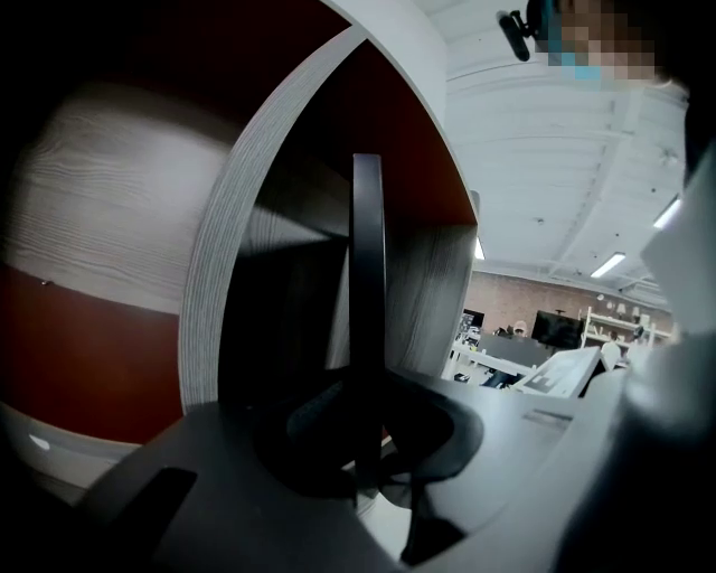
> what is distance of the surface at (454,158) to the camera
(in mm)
About 122 mm
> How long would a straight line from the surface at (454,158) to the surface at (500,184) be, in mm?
About 2595 mm
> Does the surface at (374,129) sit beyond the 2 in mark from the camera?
Yes
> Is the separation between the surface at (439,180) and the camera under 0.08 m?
No
